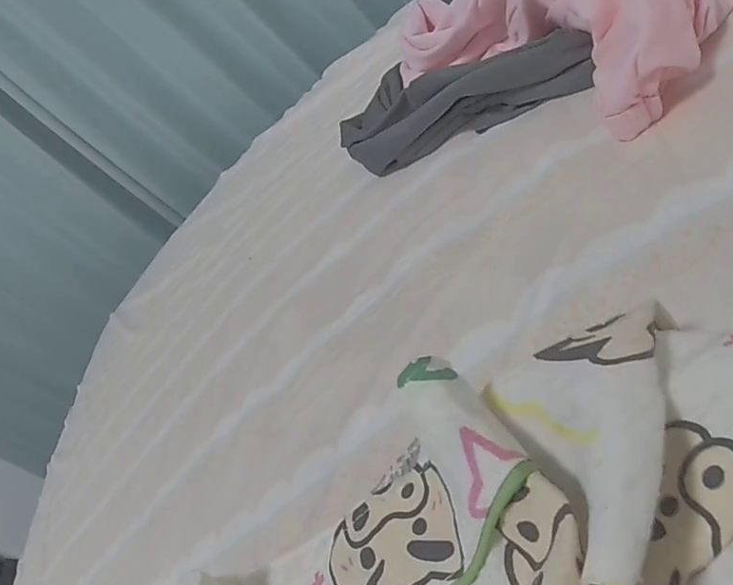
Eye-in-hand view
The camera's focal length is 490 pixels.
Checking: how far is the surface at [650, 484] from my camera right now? 7.0 centimeters.
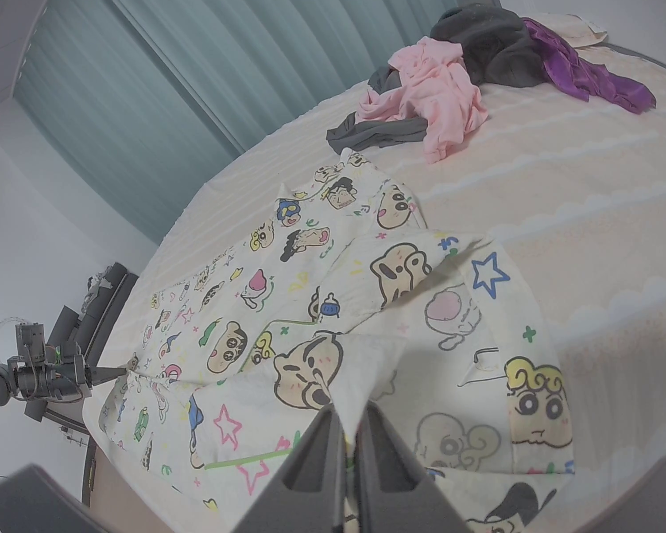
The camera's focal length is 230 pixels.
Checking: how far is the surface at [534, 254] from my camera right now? 11.8 centimeters.
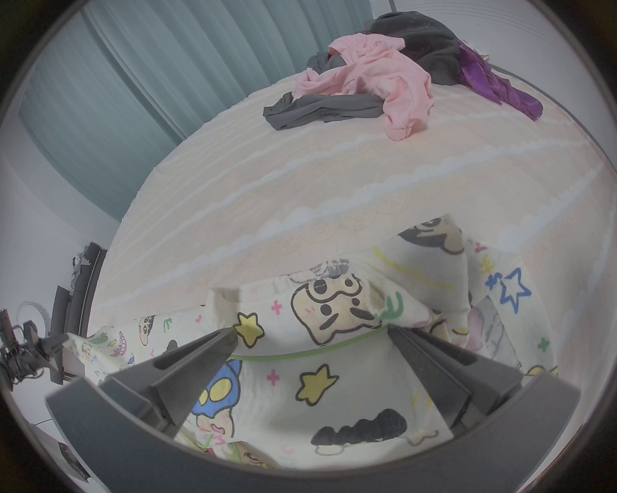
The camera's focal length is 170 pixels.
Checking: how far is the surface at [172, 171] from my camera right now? 44.6 centimeters.
